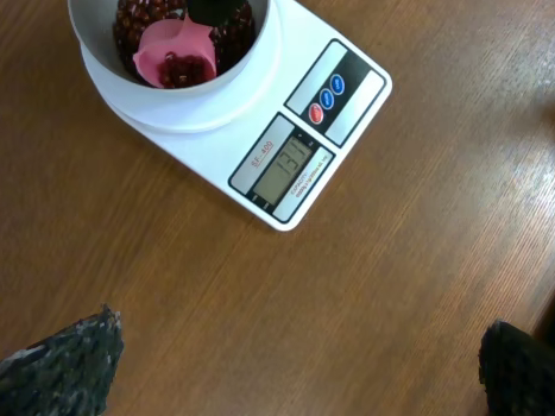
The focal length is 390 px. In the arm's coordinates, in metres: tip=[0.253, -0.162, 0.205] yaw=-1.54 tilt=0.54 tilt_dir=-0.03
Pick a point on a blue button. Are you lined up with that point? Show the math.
Blue button: pixel (336, 81)
Going straight down, the gripper lands at: (295, 266)
Gap right in the picture ≈ 0.030 m
Gap up in the picture ≈ 0.146 m
Picture right, in the arm's axes = (cos(yaw), sin(yaw)) = (cos(-1.54), sin(-1.54)) = (0.031, -1.000)
Picture up, in the arm's axes = (-sin(yaw), cos(yaw)) = (1.000, 0.031)
Move = gap right × picture right + gap up × picture up = 0.030 × (0.031, -1.000) + 0.146 × (1.000, 0.031) = (0.147, -0.025) m
New position = tip + move = (0.253, -0.162) + (0.147, -0.025) = (0.400, -0.187) m
Length of the move = √(0.147² + (-0.025)²) = 0.149 m
Lined up (within 0.02 m)? 0.149 ≥ 0.02, so no
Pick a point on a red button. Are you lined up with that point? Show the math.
Red button: pixel (315, 111)
Going straight down, the gripper lands at: (295, 266)
Gap right in the picture ≈ 0.013 m
Gap up in the picture ≈ 0.122 m
Picture right, in the arm's axes = (cos(yaw), sin(yaw)) = (cos(-1.54), sin(-1.54)) = (0.031, -1.000)
Picture up, in the arm's axes = (-sin(yaw), cos(yaw)) = (1.000, 0.031)
Move = gap right × picture right + gap up × picture up = 0.013 × (0.031, -1.000) + 0.122 × (1.000, 0.031) = (0.122, -0.009) m
New position = tip + move = (0.253, -0.162) + (0.122, -0.009) = (0.375, -0.171) m
Length of the move = √(0.122² + (-0.009)²) = 0.122 m
Lined up (within 0.02 m)? 0.122 ≥ 0.02, so no
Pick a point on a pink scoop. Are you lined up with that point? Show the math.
Pink scoop: pixel (176, 36)
Going straight down, the gripper lands at: (295, 266)
Gap right in the picture ≈ -0.074 m
Gap up in the picture ≈ 0.140 m
Picture right, in the arm's axes = (cos(yaw), sin(yaw)) = (cos(-1.54), sin(-1.54)) = (0.031, -1.000)
Picture up, in the arm's axes = (-sin(yaw), cos(yaw)) = (1.000, 0.031)
Move = gap right × picture right + gap up × picture up = -0.074 × (0.031, -1.000) + 0.140 × (1.000, 0.031) = (0.138, 0.078) m
New position = tip + move = (0.253, -0.162) + (0.138, 0.078) = (0.391, -0.084) m
Length of the move = √(0.138² + 0.078²) = 0.159 m
Lined up (within 0.02 m)? 0.159 ≥ 0.02, so no
